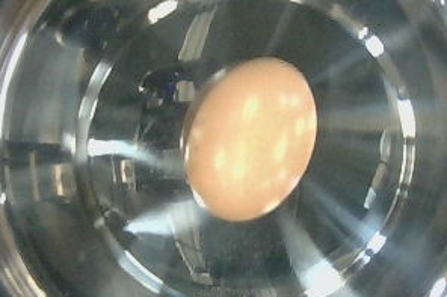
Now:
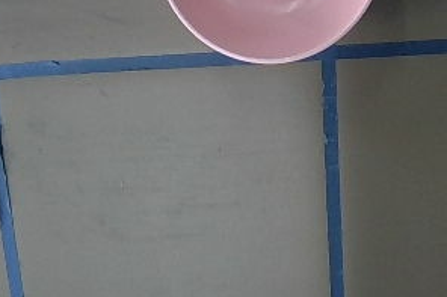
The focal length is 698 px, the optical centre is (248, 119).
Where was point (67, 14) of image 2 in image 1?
out of view
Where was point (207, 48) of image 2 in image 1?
out of view
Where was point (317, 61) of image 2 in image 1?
out of view
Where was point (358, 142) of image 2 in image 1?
out of view
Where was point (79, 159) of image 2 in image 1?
out of view
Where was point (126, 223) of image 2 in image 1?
out of view
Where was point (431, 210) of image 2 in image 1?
out of view
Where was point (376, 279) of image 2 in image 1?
out of view
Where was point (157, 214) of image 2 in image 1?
out of view
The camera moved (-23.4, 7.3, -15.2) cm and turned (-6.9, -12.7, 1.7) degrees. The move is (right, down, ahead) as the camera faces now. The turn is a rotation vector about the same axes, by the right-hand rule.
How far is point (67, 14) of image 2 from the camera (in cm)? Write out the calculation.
Same point in image 1: out of view, so can't triangulate
Depth ≈ 47.9 cm
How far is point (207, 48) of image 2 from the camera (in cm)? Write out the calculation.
Same point in image 1: out of view, so can't triangulate
Depth ≈ 47.7 cm
